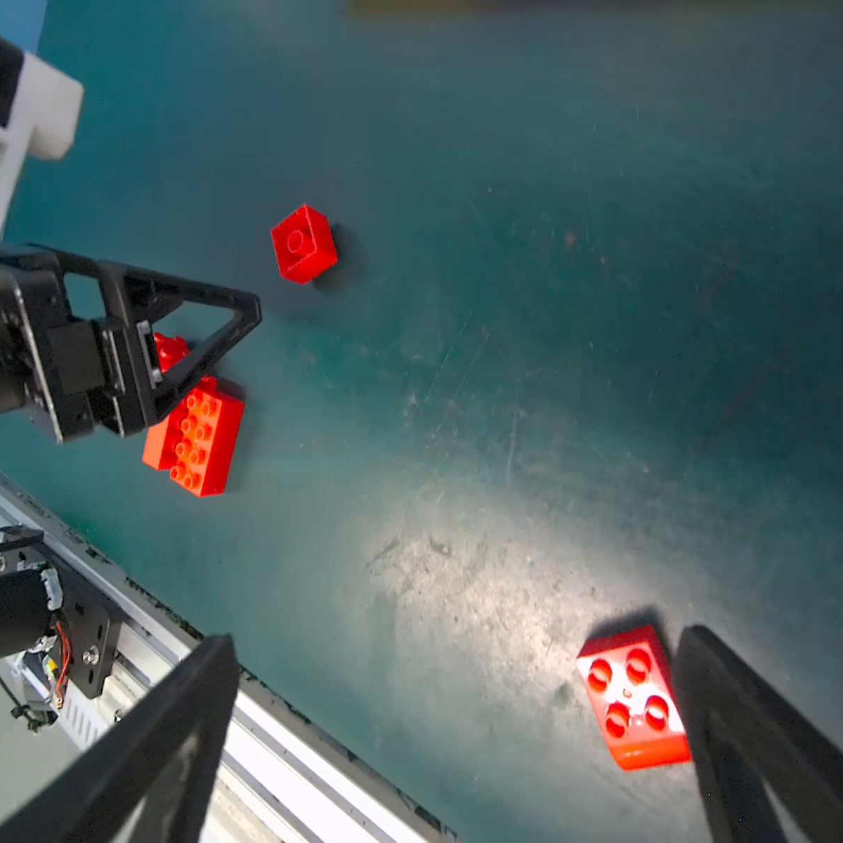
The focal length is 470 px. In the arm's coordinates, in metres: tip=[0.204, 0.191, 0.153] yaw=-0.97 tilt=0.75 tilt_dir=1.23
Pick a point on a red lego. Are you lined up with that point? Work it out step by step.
Red lego: pixel (620, 662)
Where the gripper would land if it went straight down: (578, 545)
Error right in the picture: about 0.019 m
Error up in the picture: about -0.038 m
Picture right, in the arm's axes = (cos(yaw), sin(yaw)) = (cos(-0.97), sin(-0.97)) = (0.565, -0.825)
Picture up, in the arm's axes = (-sin(yaw), cos(yaw)) = (0.825, 0.565)
Move = error right * picture right + error up * picture up = 0.019 * (0.565, -0.825) + (-0.038) * (0.825, 0.565) = (-0.021, -0.037) m
Goal = tip + move = (0.204, 0.191) + (-0.021, -0.037) = (0.183, 0.154) m
Length of the move = sqrt((-0.021)^2 + (-0.037)^2) = 0.043 m
Lined up (within 0.02 m)? 0.043 >= 0.02, so no
